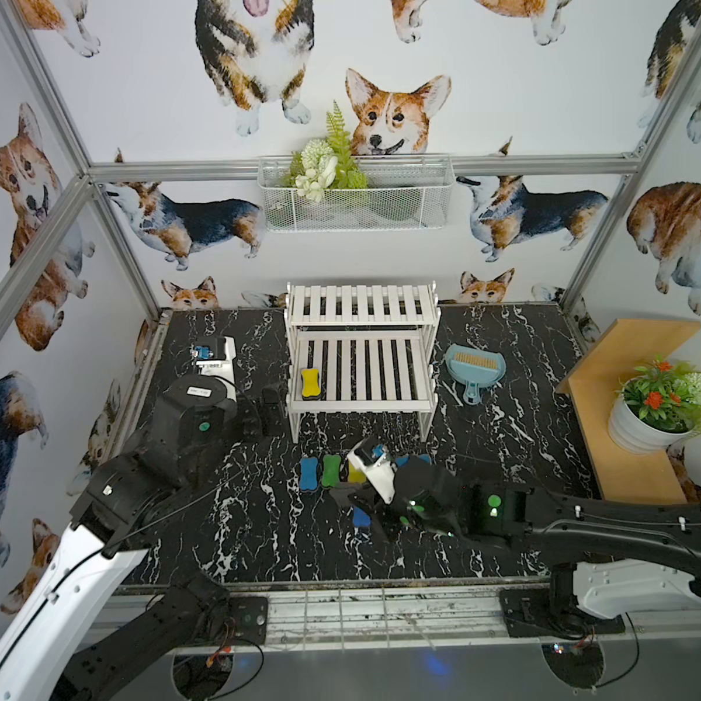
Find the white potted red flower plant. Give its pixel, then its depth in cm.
(653, 410), 77.7 cm
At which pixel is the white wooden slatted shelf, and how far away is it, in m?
(354, 349), 0.982 m
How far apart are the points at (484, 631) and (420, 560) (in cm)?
14.9
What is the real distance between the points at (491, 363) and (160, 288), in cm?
91.3
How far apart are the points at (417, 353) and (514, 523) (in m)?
0.493
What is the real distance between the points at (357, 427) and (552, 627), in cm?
50.5
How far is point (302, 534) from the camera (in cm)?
85.3
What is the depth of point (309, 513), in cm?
87.6
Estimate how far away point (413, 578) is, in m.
0.802
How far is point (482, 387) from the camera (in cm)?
105.3
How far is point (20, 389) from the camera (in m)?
0.742
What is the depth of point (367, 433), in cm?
99.1
